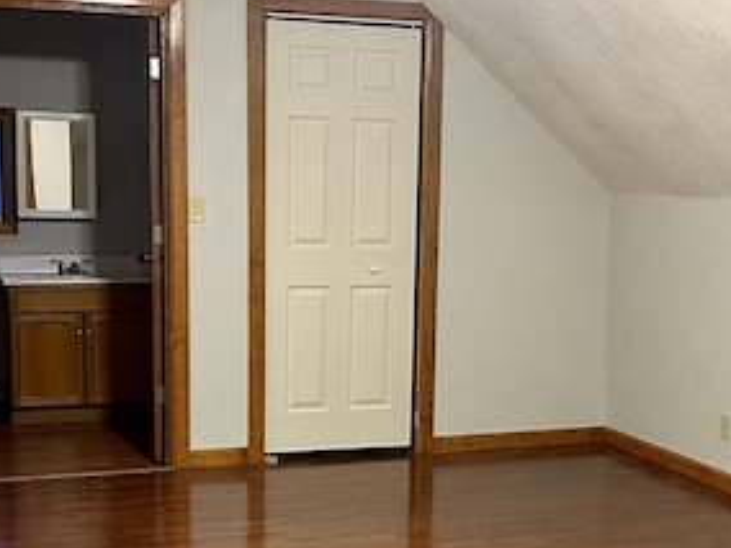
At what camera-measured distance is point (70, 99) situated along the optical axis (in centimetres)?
782

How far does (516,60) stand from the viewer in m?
6.33

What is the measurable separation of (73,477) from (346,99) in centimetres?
206

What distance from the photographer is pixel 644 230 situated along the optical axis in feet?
21.6

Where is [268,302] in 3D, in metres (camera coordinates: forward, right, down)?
(6.44, -0.43, 0.13)

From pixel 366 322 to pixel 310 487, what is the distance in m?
0.95

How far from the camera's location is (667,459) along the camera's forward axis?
637 cm

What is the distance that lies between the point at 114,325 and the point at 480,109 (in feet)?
7.33

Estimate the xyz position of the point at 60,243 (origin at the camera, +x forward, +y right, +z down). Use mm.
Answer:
(7824, -1648, -161)

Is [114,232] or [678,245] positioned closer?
[678,245]

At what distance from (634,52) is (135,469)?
2780mm

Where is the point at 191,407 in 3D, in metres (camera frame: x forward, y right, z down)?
(6.32, -0.77, 0.59)

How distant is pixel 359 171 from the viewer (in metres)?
6.54

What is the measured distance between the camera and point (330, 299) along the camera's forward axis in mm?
6548

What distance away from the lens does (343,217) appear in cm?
653

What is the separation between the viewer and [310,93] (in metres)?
6.45

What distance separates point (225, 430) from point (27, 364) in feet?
4.70

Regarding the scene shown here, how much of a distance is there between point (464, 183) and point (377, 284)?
0.62m

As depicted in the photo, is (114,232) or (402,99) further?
(114,232)

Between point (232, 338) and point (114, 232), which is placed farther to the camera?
point (114, 232)

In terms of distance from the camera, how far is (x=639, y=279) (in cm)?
664
